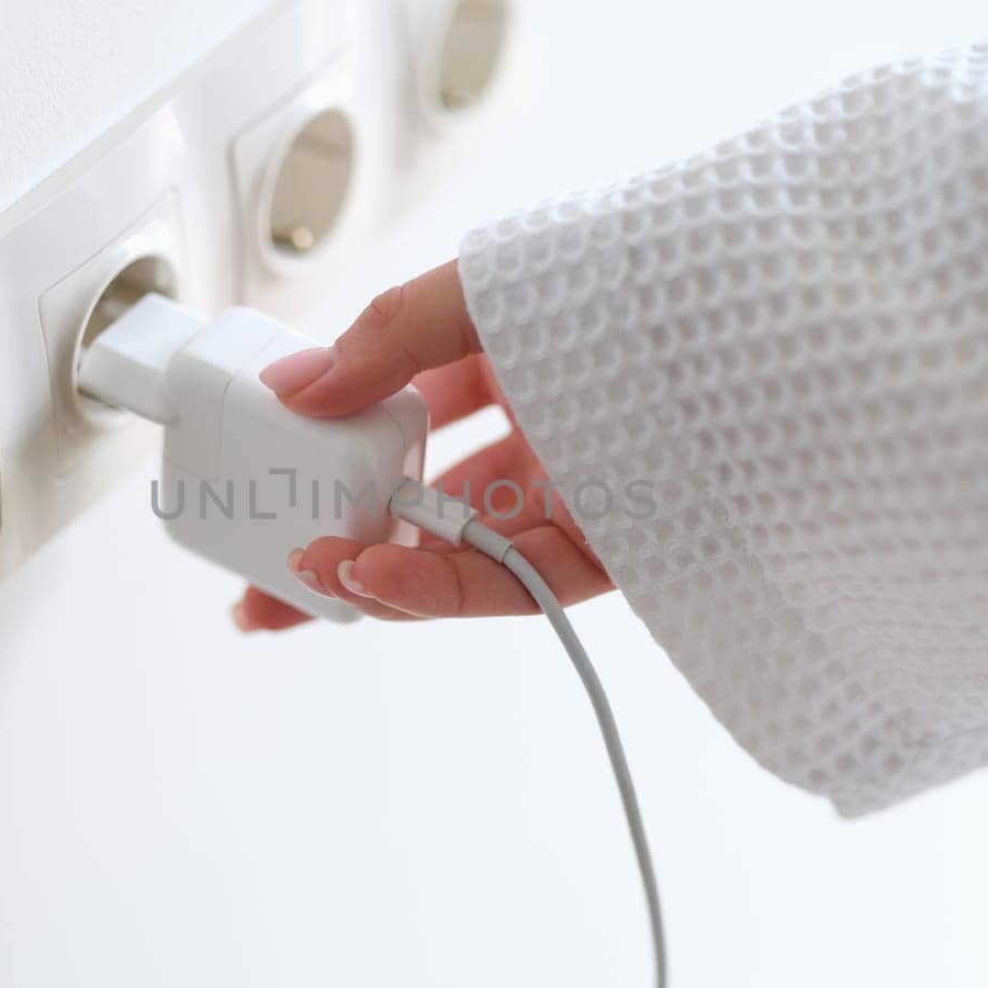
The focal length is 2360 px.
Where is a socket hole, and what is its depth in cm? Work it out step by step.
Location: (312, 183)
Edge pixels: (288, 254), (337, 110)
Size in pixels = sqrt((337 - 288)^2 + (254 - 110)^2) = 152 px
Real size ≈ 4.0 cm
Depth = focal length * real size / size in pixels = 2360 * 4.0 / 152 = 62.1 cm
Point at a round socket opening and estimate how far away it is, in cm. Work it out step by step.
Location: (110, 312)
Edge pixels: (75, 408), (150, 254)
Size in pixels = sqrt((150 - 75)^2 + (408 - 254)^2) = 171 px
Real size ≈ 4.1 cm
Depth = focal length * real size / size in pixels = 2360 * 4.1 / 171 = 56.6 cm
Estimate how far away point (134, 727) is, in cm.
61.3
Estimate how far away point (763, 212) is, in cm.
51.6
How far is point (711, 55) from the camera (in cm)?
73.7
